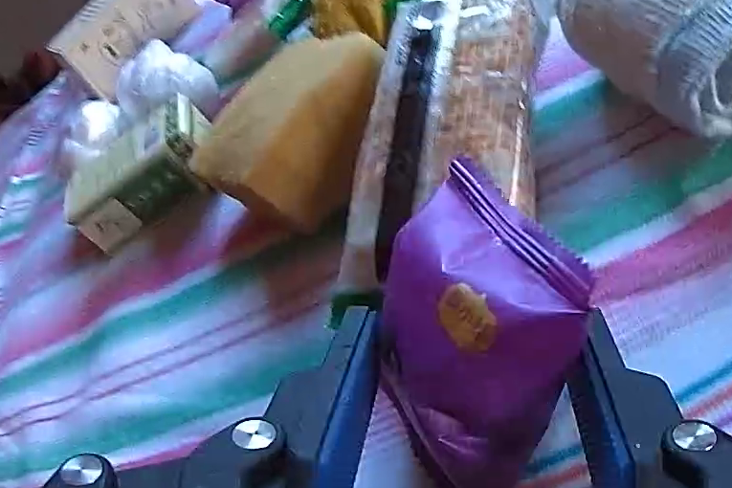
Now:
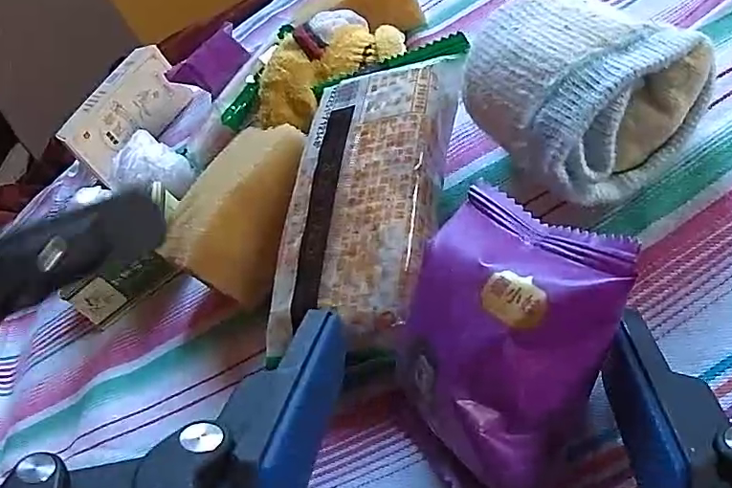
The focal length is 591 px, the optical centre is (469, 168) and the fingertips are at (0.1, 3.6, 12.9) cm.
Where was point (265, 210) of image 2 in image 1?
[334, 128]
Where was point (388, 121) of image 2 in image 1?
[484, 44]
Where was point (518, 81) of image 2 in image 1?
[647, 8]
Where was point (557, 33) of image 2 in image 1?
out of view
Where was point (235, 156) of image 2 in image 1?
[296, 66]
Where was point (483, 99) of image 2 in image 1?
[600, 23]
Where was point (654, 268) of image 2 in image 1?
out of view
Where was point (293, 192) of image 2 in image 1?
[371, 111]
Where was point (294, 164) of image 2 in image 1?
[370, 80]
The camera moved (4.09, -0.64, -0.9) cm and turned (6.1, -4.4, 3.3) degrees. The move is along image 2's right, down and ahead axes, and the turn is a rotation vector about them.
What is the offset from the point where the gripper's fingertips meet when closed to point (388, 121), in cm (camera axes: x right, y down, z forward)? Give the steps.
Match in image 1: (484, 44)
Lens distortion: small
Corrected for the turn = (484, 44) rotated by (-6.1, 4.4, -3.3) degrees = (524, 106)
Parallax in x = 524 - 388 = 136 px
Pixels from centre = 524 - 469 = 55 px
Depth = (focal length * move right - pixels from centre * move ahead) / parallax = (591 * 4.09 - 55 * (-0.9)) / 136 = (2417.19 - (-49.5)) / 136 = 2466.69 / 136 = 18.1 cm
Right of the camera = (x - centre x) * depth / focal length = (388 - 469) * 18.1 / 591 = -2.5 cm
Down from the camera = (y - centre y) * depth / focal length = (121 - 168) * 18.1 / 591 = -1.4 cm
From the fingertips = (right, down, depth) - fingertips = (-2.5, -1.4, 18.1) - (0.1, 3.6, 12.9) = (-2.6, -5.0, 5.2) cm
Between the fingers? no
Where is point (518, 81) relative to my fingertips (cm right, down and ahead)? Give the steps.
Match in image 1: (647, 8)
Lens distortion: small
Corrected for the turn = (647, 8) rotated by (-6.1, 4.4, -3.3) degrees = (685, 59)
Parallax in x = 685 - 518 = 167 px
Pixels from centre = 685 - 469 = 216 px
Depth = (focal length * move right - pixels from centre * move ahead) / parallax = (591 * 4.09 - 216 * (-0.9)) / 167 = (2417.19 - (-194.4)) / 167 = 2611.59 / 167 = 15.6 cm
Right of the camera = (x - centre x) * depth / focal length = (518 - 469) * 15.6 / 591 = 1.3 cm
Down from the camera = (y - centre y) * depth / focal length = (81 - 168) * 15.6 / 591 = -2.3 cm
From the fingertips = (right, down, depth) - fingertips = (1.3, -2.3, 15.6) - (0.1, 3.6, 12.9) = (1.2, -5.9, 2.7) cm
Between the fingers? no
